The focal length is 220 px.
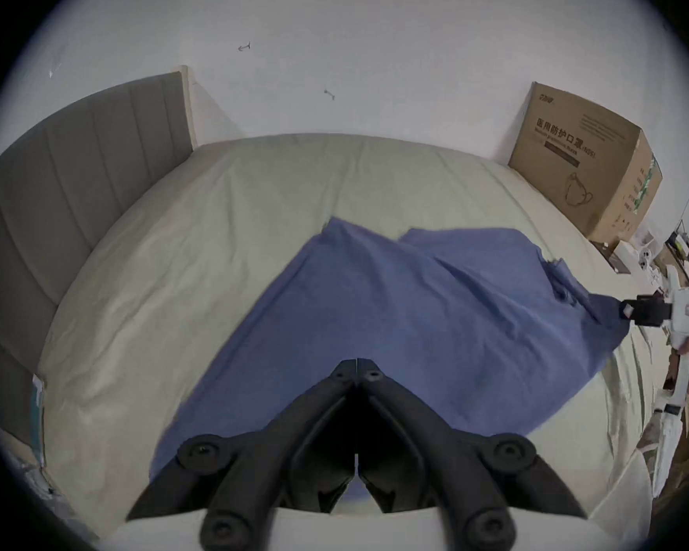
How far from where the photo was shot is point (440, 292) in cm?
26.1

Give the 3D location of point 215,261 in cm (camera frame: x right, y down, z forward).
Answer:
(-18.5, -1.9, 28.5)

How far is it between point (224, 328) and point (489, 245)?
40.7cm

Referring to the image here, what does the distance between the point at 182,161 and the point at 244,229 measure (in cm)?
64.6

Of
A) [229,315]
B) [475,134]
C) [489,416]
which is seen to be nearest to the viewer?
[489,416]

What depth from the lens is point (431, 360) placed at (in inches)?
8.33

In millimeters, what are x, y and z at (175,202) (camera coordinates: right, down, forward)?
(-391, -164, 399)

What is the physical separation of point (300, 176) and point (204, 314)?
0.37 m

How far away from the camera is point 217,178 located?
1.542 feet

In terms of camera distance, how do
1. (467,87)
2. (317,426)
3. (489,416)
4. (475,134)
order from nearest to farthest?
1. (317,426)
2. (489,416)
3. (467,87)
4. (475,134)

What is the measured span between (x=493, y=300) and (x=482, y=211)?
0.936 feet

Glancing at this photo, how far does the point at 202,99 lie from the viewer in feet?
1.93

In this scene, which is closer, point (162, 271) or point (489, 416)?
point (489, 416)

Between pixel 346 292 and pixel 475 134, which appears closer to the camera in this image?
pixel 346 292

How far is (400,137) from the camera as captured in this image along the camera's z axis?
79.5 cm

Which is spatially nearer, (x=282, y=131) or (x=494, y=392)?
(x=494, y=392)

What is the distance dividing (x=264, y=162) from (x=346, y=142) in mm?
312

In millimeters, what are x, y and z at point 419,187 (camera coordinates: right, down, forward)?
(173, -206, 472)

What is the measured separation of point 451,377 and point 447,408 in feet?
0.11

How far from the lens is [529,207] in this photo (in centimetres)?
50.0

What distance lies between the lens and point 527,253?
31.9cm

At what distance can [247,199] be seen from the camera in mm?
396

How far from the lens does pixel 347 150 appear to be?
61.8cm
